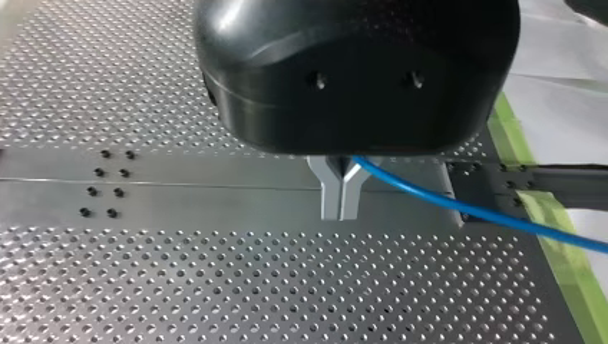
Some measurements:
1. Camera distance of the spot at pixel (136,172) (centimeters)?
around 54.4 cm
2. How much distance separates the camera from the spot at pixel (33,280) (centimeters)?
around 44.8 cm
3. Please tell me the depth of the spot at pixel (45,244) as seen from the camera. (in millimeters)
around 474 mm
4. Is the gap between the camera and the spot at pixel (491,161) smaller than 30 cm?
nope
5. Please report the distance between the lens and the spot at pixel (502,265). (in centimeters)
around 50.7 cm
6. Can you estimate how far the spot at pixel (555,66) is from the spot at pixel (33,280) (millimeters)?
around 853 mm
